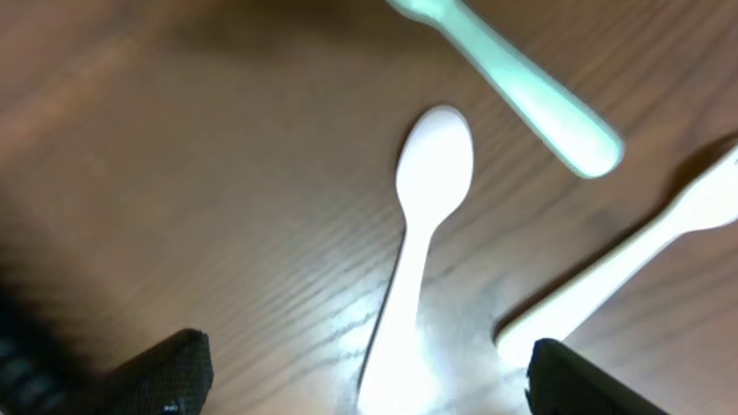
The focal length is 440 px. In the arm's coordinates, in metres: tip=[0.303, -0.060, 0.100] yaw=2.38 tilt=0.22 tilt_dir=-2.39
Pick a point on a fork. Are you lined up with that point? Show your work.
Fork: at (727, 189)
Spot straight below the gripper: (363, 230)
Gap right in the picture: about 0.170 m
Gap up in the picture: about 0.023 m
Picture right, in the arm's axes = (cos(yaw), sin(yaw)) = (cos(2.38), sin(2.38)) = (-0.724, 0.690)
Picture up, in the arm's axes = (-sin(yaw), cos(yaw)) = (-0.690, -0.724)
Move = gap right * picture right + gap up * picture up = 0.170 * (-0.724, 0.690) + 0.023 * (-0.690, -0.724) = (-0.139, 0.101) m
Goal = tip + move = (0.303, -0.060) + (-0.139, 0.101) = (0.164, 0.041) m
Distance to move = sqrt((-0.139)^2 + 0.101^2) = 0.172 m
Lined up (within 0.02 m)? 0.172 >= 0.02, so no
